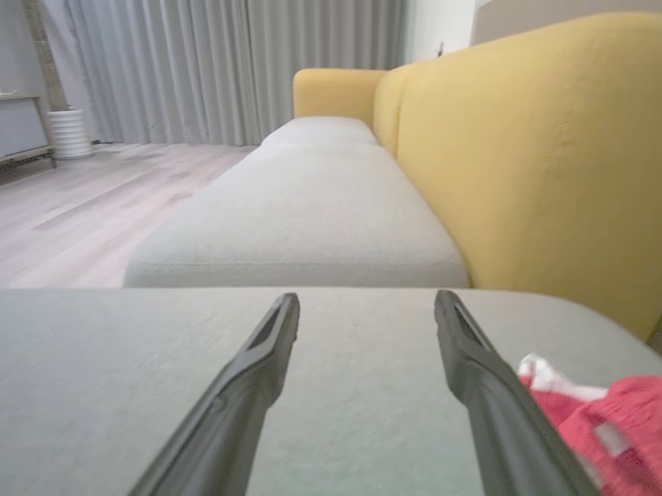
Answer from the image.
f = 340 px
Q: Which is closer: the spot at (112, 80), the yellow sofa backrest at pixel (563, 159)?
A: yellow sofa backrest at pixel (563, 159)
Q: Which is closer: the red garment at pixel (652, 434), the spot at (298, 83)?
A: red garment at pixel (652, 434)
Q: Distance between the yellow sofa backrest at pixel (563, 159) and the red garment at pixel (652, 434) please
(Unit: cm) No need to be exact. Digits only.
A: 36
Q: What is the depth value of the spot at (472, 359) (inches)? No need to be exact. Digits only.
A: 3
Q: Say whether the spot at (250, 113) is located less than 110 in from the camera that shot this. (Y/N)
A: N
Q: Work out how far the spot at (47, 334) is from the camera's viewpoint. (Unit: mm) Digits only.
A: 298
